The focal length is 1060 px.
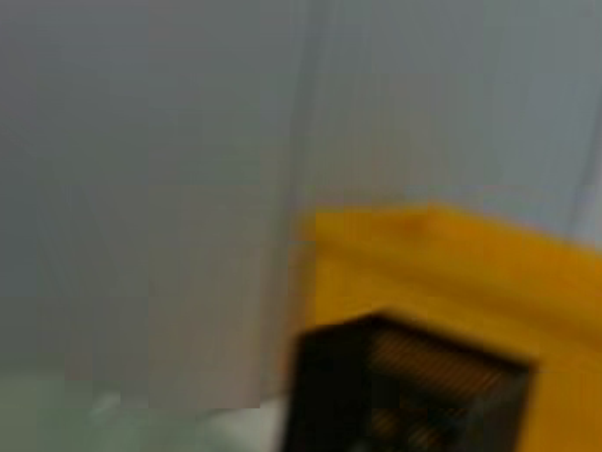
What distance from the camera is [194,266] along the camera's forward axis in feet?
1.741

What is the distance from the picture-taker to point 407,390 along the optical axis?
1.247 ft

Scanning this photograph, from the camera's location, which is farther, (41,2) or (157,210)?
(157,210)

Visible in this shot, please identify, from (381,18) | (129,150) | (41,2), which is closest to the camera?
(41,2)

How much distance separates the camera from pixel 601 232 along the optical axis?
86.7 cm

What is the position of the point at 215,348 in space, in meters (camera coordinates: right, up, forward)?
(-0.046, -0.065, 0.564)

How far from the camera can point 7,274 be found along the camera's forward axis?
445 mm

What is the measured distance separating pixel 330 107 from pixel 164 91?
0.400ft

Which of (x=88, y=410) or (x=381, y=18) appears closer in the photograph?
(x=88, y=410)

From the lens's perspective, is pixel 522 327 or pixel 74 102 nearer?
pixel 74 102

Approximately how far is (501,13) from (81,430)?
0.399 metres

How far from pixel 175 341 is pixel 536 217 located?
0.361 metres

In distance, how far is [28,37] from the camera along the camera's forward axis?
1.383ft

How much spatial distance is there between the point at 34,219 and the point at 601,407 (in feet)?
0.902

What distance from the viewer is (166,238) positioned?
1.672ft

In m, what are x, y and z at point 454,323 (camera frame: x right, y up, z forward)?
(0.078, -0.050, 0.545)

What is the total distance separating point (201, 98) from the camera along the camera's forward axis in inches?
19.71

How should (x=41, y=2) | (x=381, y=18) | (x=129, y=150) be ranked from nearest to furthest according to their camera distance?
(x=41, y=2), (x=129, y=150), (x=381, y=18)

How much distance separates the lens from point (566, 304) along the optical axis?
50.7cm

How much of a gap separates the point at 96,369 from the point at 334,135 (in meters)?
0.185

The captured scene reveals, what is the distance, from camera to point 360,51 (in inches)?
22.99

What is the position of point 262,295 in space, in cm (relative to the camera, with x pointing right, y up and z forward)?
(-2.1, -3.8, 58.0)

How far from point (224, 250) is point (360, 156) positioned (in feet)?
0.364
